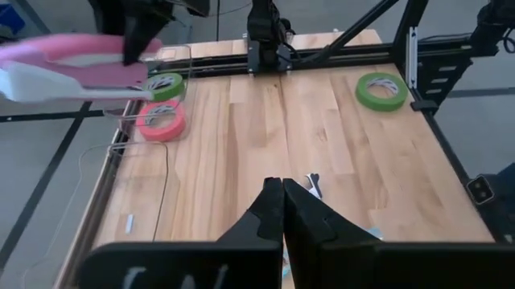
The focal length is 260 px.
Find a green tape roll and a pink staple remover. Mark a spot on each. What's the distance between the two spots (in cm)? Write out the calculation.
Green tape roll: pixel (387, 80), depth ~ 67.7 cm
Pink staple remover: pixel (58, 67), depth ~ 24.3 cm
Difference across the image ~ 53.2 cm
Depth difference = 67.7 - 24.3 = 43.4 cm
Straight-line distance = sqrt(difference across the image**2 + depth difference**2) = sqrt(53.2**2 + 43.4**2) = 68.7 cm
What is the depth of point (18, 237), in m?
1.39
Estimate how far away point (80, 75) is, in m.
0.26
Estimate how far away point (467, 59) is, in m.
0.74
